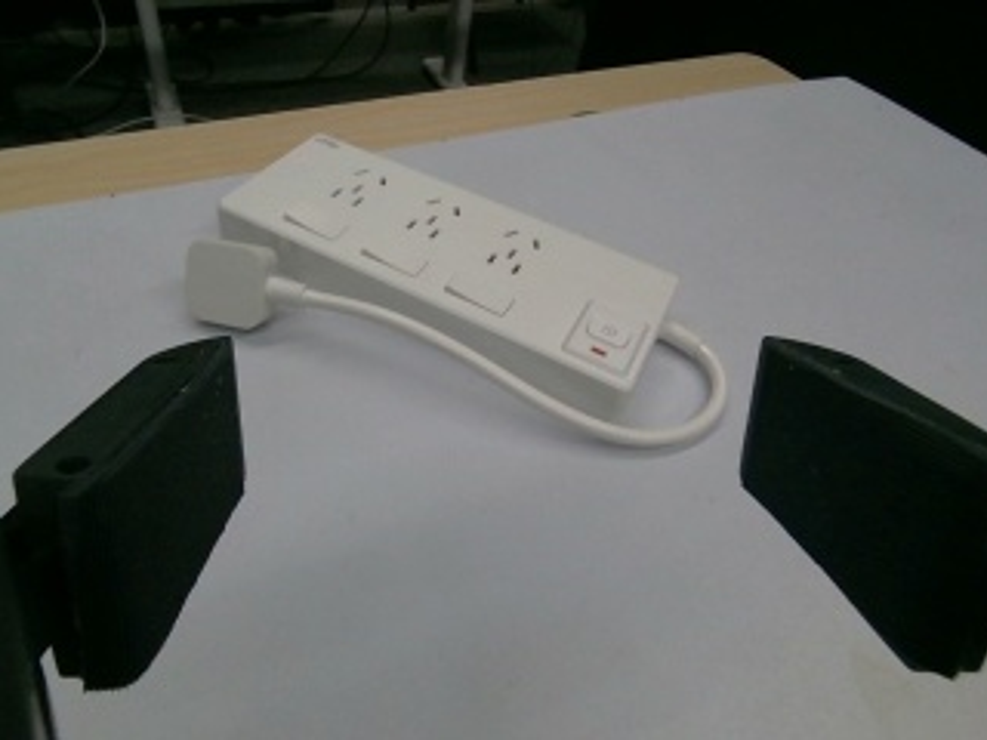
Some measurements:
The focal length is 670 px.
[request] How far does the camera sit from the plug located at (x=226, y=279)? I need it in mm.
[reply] 288 millimetres.
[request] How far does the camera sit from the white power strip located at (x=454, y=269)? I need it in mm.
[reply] 310 millimetres.
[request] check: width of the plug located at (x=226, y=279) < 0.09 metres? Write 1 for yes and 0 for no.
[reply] 1
